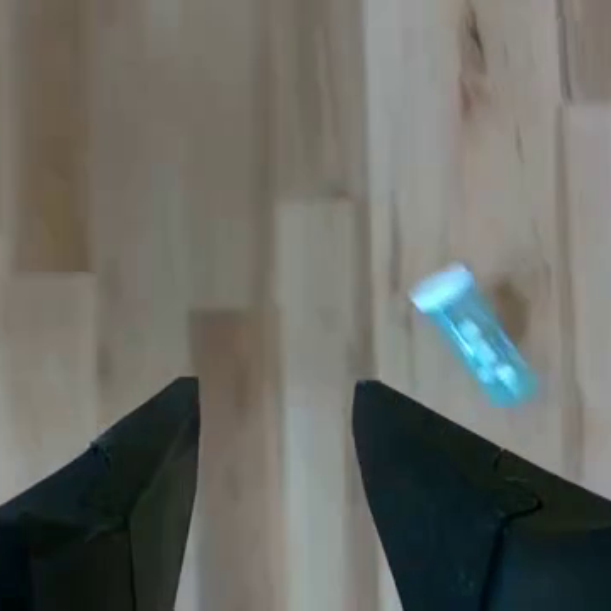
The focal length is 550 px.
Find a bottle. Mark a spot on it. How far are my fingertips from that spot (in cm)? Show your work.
Where the fingertips would meet: at (287, 406), depth: about 11.0 cm
Bottle: at (445, 296), depth: about 25.6 cm
Forward = object depth - fingertip depth = 25.6 - 11.0 = 14.6 cm
Right of the fingertips: about 8.7 cm
Down from the fingertips: about -2.6 cm
Distance = sqrt(forward^2 + right^2 + down^2) = sqrt(14.6^2 + 8.7^2 + (-2.6)^2) = 17.2 cm
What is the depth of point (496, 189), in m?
0.257
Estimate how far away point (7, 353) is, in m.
0.257
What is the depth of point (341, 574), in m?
0.259
